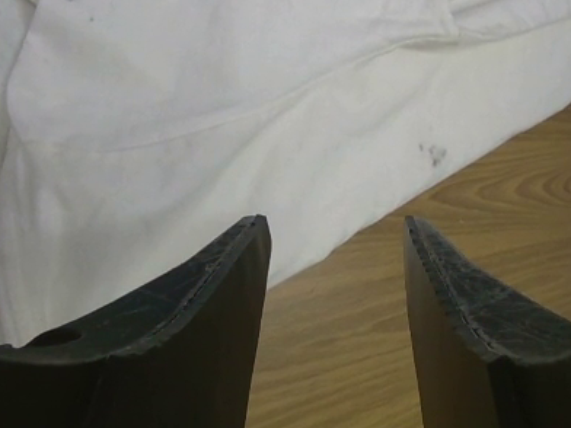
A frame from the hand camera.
**Question:** Camera view: the white cloth at (297, 18) left or right of the gripper?
**Answer:** Left

**Question:** Along the approach vector, what's the offset from the TCP to the white cloth at (297, 18)?
**Answer:** Roughly 14.3cm

